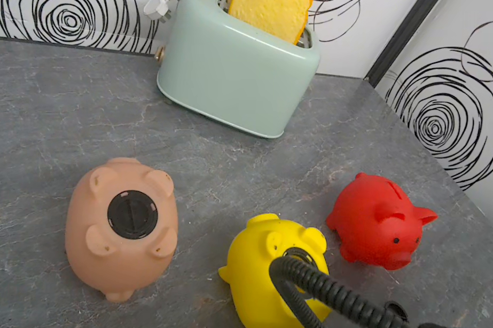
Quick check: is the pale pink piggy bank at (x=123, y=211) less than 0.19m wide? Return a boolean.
True
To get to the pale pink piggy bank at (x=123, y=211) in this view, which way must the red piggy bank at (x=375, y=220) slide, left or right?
Left
